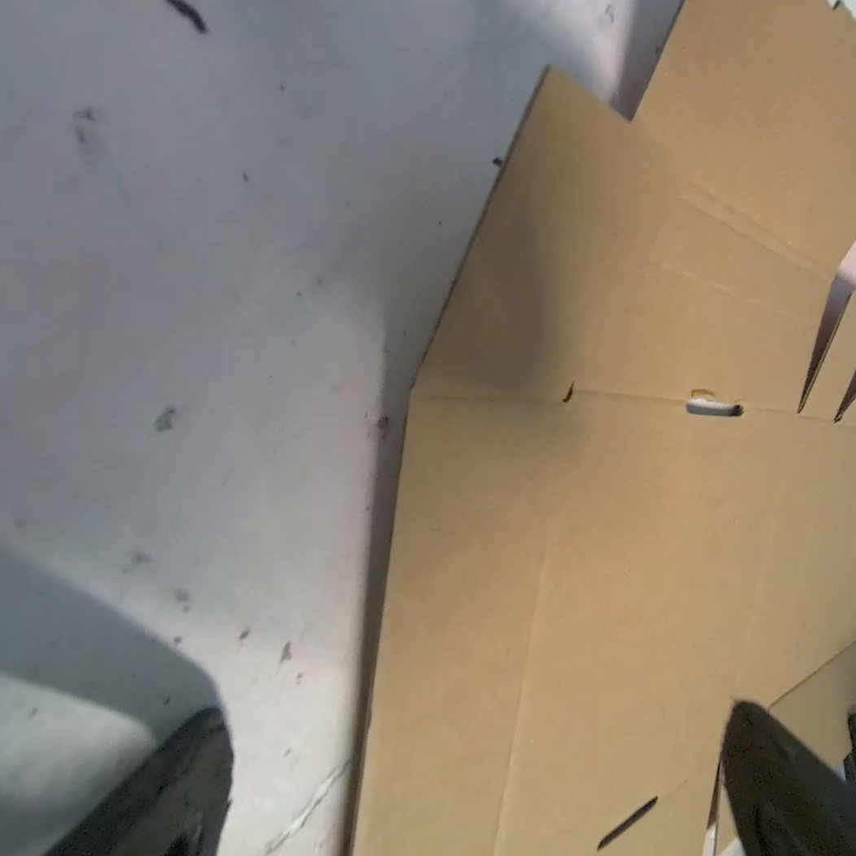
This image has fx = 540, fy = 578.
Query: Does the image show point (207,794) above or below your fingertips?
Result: below
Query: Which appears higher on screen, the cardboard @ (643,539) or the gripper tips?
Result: the cardboard @ (643,539)
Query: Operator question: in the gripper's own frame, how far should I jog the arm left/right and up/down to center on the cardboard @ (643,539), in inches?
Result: 2.0 inches right / 0.8 inches down
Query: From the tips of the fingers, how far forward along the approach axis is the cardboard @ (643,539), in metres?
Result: 0.068 metres
